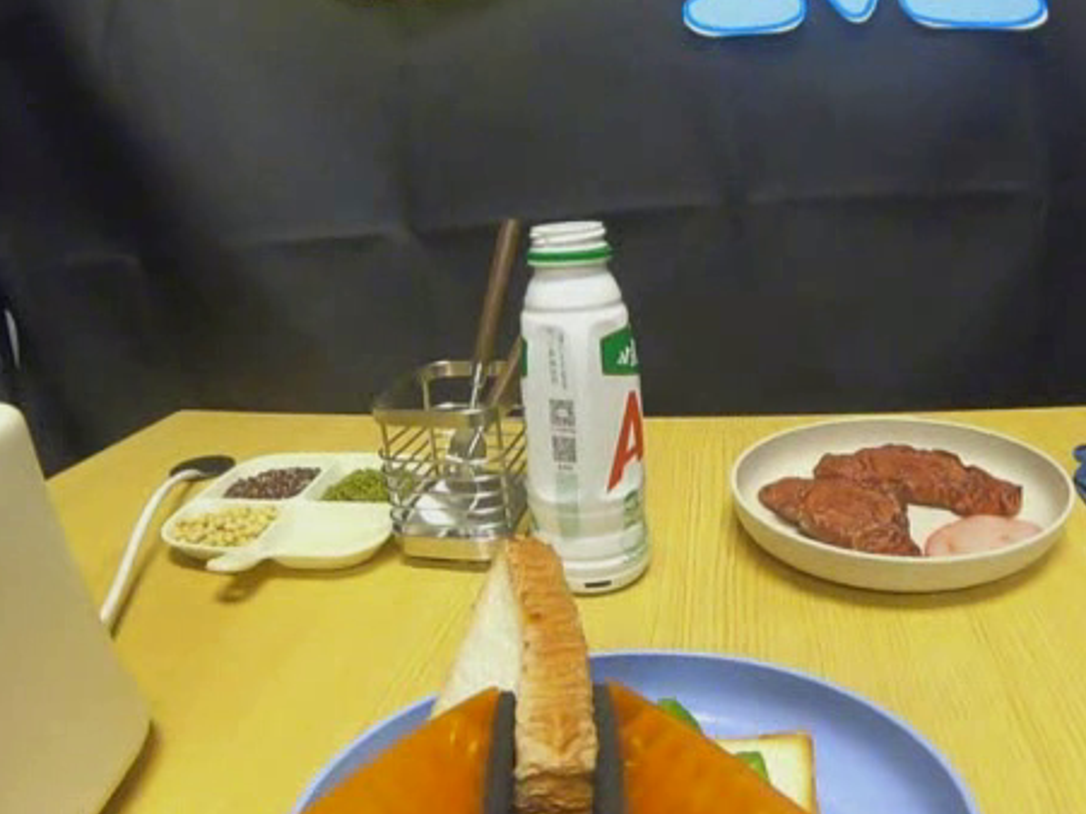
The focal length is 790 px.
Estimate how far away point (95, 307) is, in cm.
82.5
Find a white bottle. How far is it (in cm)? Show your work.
Pixel: (586, 415)
Edge pixels: (525, 410), (640, 405)
Span in pixels = √((640 - 525)² + (410 - 405)²) = 115 px
True span ≈ 5.6 cm
Depth = focal length · true span / span in pixels = 790 · 5.6 / 115 = 38.5 cm
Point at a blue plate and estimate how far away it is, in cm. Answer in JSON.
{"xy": [889, 764], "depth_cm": 21.4}
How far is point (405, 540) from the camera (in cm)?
44.2
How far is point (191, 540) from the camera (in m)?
0.438
